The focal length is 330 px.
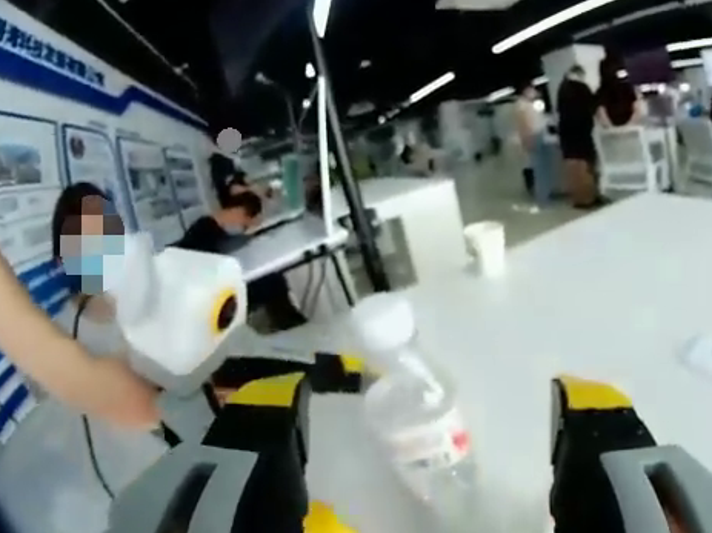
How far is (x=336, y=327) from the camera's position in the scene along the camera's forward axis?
559 millimetres

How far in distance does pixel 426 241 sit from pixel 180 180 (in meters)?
3.006

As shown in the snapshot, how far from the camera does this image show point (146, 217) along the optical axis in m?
2.485

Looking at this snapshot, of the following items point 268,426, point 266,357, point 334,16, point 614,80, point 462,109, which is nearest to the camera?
point 268,426

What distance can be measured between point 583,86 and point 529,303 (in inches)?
121.63

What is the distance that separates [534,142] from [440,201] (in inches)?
84.34

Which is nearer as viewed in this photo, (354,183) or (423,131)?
(354,183)

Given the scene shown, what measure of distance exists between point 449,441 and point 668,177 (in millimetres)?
3021

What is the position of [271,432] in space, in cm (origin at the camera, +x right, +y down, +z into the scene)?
(-2.4, 4.4, 7.7)

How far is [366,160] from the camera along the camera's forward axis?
459.4 cm

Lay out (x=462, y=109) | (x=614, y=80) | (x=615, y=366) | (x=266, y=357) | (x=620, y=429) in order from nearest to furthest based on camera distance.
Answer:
1. (x=620, y=429)
2. (x=266, y=357)
3. (x=615, y=366)
4. (x=614, y=80)
5. (x=462, y=109)

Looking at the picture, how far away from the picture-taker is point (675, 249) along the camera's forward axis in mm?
354

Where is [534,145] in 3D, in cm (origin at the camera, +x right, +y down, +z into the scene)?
(198.9, -138.6, 311.0)

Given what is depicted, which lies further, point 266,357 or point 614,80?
point 614,80

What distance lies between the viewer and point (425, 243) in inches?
77.39

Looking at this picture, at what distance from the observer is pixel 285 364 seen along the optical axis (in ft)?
0.728

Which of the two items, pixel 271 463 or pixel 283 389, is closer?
pixel 271 463

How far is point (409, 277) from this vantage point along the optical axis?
2.061 meters

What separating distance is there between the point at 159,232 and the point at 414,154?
3504 mm

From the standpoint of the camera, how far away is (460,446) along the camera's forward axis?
0.566ft

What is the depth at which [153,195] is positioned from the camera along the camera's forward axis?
2.660 meters

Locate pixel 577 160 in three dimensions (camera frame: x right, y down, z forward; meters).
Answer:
(2.120, -1.027, 2.508)

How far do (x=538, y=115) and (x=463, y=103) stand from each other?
1315mm
